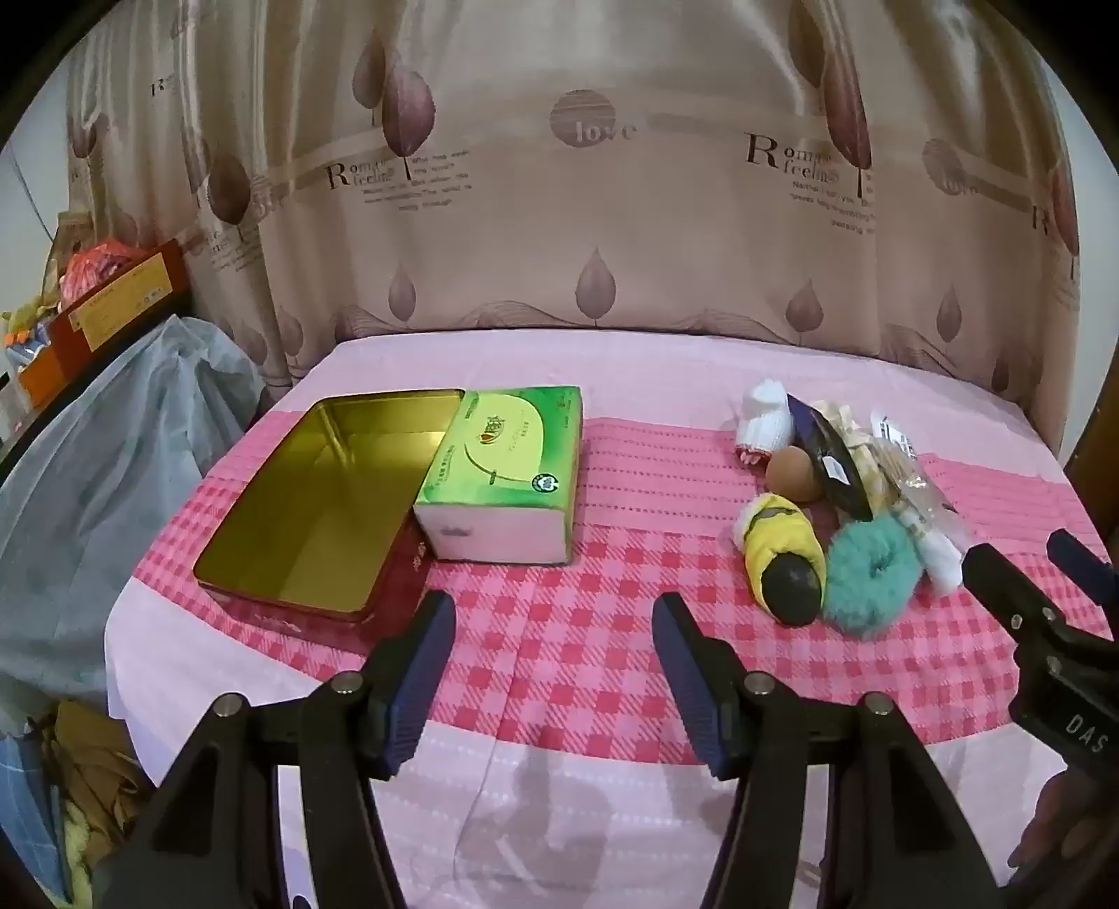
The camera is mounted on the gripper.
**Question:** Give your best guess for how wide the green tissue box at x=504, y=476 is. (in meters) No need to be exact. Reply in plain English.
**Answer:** A grasp on the green tissue box at x=504, y=476 requires a jaw opening of about 0.10 meters.

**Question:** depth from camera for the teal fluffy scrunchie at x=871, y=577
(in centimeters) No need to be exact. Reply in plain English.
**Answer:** The estimated depth of the teal fluffy scrunchie at x=871, y=577 from the camera is 22 centimeters.

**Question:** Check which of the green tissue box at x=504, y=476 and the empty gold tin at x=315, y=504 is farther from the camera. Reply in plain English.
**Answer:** Of the pair the green tissue box at x=504, y=476 and the empty gold tin at x=315, y=504, the one farther out is the empty gold tin.

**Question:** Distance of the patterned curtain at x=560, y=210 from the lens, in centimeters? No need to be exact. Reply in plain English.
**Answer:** The camera is separated from the patterned curtain at x=560, y=210 by 48 centimeters.

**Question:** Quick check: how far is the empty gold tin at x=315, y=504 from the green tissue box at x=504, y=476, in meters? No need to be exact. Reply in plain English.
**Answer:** Between the empty gold tin at x=315, y=504 and the green tissue box at x=504, y=476, the distance is 0.22 meters.

